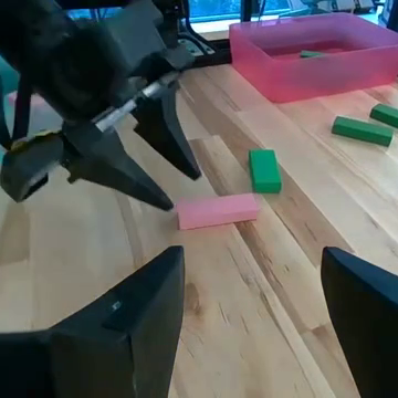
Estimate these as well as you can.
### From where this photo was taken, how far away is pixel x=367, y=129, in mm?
~440 millimeters

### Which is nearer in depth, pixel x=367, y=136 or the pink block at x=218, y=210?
The pink block at x=218, y=210

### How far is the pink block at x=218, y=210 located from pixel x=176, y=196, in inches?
~2.2 inches

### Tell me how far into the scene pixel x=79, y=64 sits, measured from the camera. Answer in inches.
~9.7 inches

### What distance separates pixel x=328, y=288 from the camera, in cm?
~9.8 centimeters

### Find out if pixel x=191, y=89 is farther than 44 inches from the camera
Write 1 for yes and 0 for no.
0

